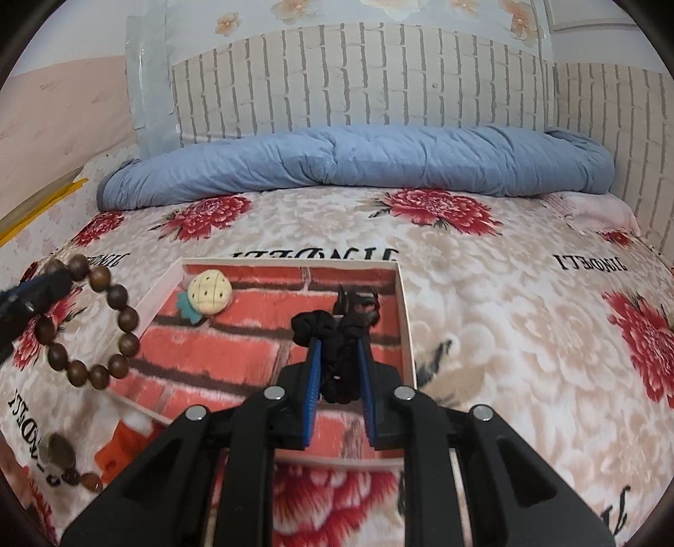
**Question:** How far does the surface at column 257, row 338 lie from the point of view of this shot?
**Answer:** 0.267 m

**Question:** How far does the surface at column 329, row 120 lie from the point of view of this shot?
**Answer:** 0.937 m

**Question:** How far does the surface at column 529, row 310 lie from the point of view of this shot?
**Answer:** 0.268 m

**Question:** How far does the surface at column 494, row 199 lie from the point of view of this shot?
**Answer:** 0.607 m

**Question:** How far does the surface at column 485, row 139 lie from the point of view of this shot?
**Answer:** 0.611 m

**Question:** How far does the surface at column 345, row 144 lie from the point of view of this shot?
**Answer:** 0.657 m

